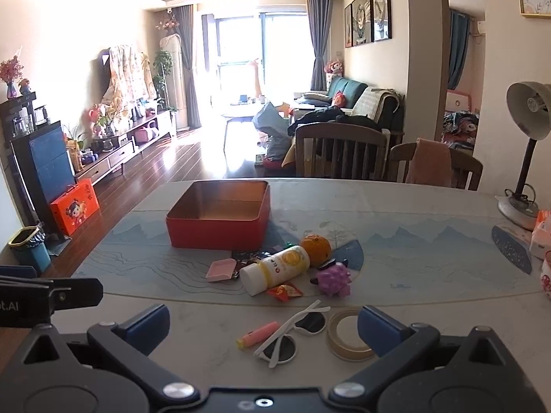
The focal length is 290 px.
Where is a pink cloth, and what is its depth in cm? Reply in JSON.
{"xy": [430, 166], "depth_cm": 104.6}
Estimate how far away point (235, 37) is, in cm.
414.9
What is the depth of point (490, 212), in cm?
62.8
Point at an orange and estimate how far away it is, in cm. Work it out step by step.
Location: (317, 247)
Edge pixels: (307, 253), (329, 242)
Size in pixels = √((329 - 307)² + (253 - 242)²) = 25 px
Actual size ≈ 4.1 cm
Distance = focal length · actual size / size in pixels = 290 · 4.1 / 25 = 47.6 cm
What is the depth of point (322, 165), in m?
1.42
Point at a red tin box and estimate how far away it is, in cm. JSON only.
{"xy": [205, 203], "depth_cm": 68.6}
